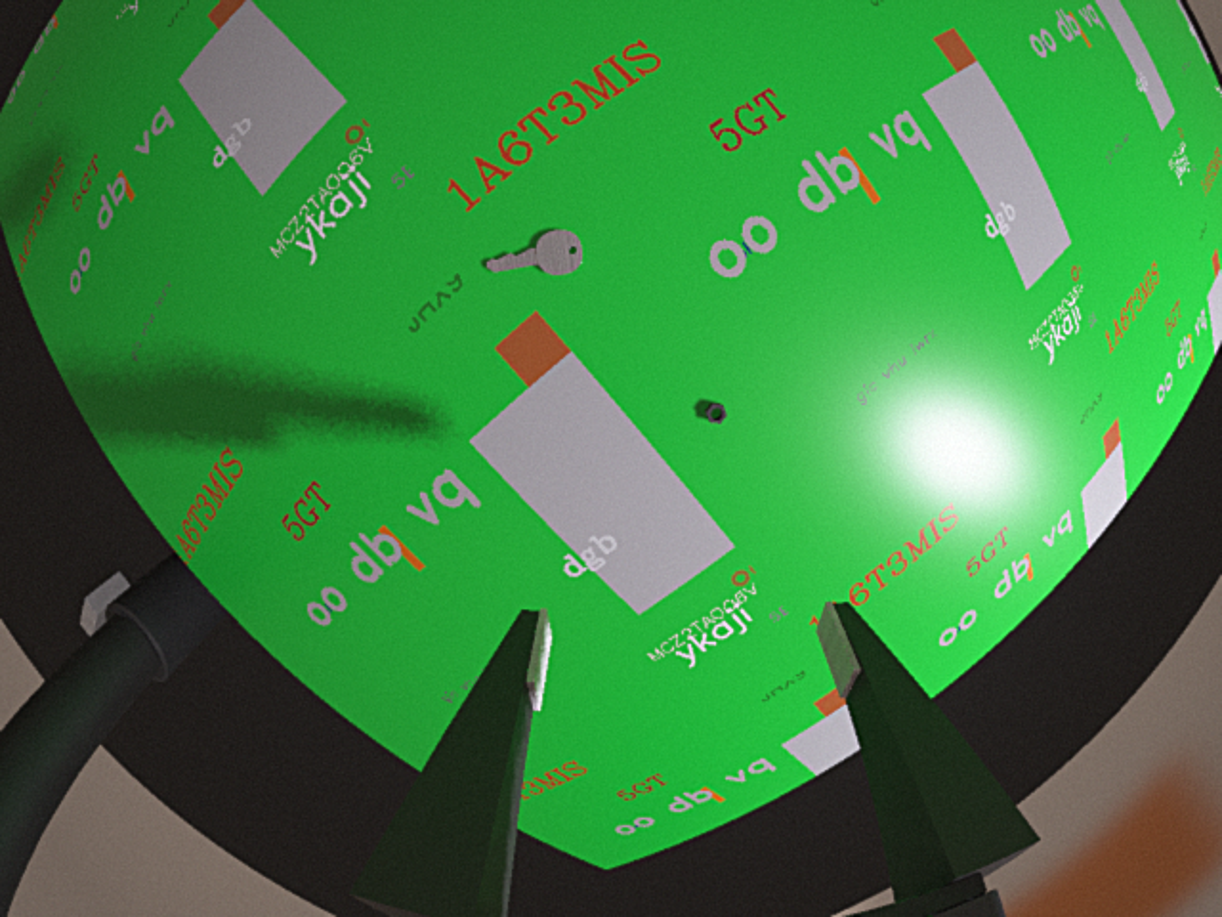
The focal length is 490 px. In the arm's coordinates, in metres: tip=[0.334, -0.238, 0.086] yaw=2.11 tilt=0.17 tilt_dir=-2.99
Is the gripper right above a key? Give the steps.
Key: at (545, 255)
Spot straight below the gripper: (651, 492)
Error right in the picture ≈ -0.052 m
Error up in the picture ≈ 0.123 m
Picture right, in the arm's axes = (cos(yaw), sin(yaw)) = (cos(2.11), sin(2.11)) = (-0.513, 0.858)
Picture up, in the arm's axes = (-sin(yaw), cos(yaw)) = (-0.858, -0.513)
Move = error right × picture right + error up × picture up = -0.052 × (-0.513, 0.858) + 0.123 × (-0.858, -0.513) = (-0.079, -0.108) m
Target = tip + move = (0.334, -0.238) + (-0.079, -0.108) = (0.255, -0.346) m
Length of the move = √((-0.079)² + (-0.108)²) = 0.134 m
Lined up (within 0.02 m)? 0.134 ≥ 0.02, so no
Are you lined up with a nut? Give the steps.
Nut: at (720, 417)
Spot straight below the gripper: (651, 492)
Error right in the picture ≈ 0.035 m
Error up in the picture ≈ 0.041 m
Picture right, in the arm's axes = (cos(yaw), sin(yaw)) = (cos(2.11), sin(2.11)) = (-0.513, 0.858)
Picture up, in the arm's axes = (-sin(yaw), cos(yaw)) = (-0.858, -0.513)
Move = error right × picture right + error up × picture up = 0.035 × (-0.513, 0.858) + 0.041 × (-0.858, -0.513) = (-0.053, 0.009) m
Target = tip + move = (0.334, -0.238) + (-0.053, 0.009) = (0.281, -0.229) m
Length of the move = √((-0.053)² + 0.009²) = 0.054 m
Lined up (within 0.02 m)? 0.054 ≥ 0.02, so no
